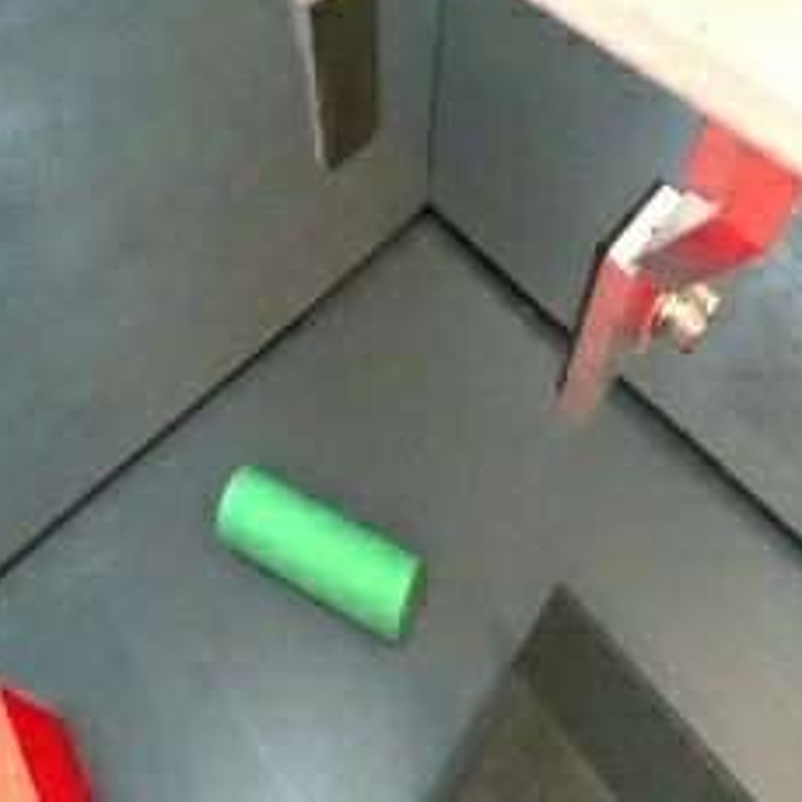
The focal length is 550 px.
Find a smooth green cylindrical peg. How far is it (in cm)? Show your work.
Location: (358, 572)
Opposite edges: (223, 500), (410, 602)
Size in pixels = √((410 - 223)² + (602 - 500)²) = 213 px
Actual size ≈ 10.1 cm
Depth = focal length × actual size / size in pixels = 550 × 10.1 / 213 = 26.1 cm
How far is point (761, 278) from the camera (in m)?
0.303
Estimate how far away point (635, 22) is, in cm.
6.8
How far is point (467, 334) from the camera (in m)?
0.366
